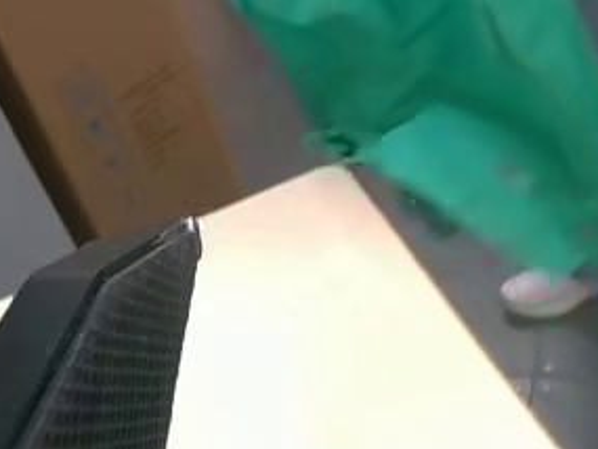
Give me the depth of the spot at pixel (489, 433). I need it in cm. 32.7
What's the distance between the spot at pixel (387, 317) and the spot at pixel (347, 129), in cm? 10.9
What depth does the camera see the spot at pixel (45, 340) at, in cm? 7.3
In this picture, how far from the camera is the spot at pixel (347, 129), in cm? 44.8
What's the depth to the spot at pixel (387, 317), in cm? 39.9
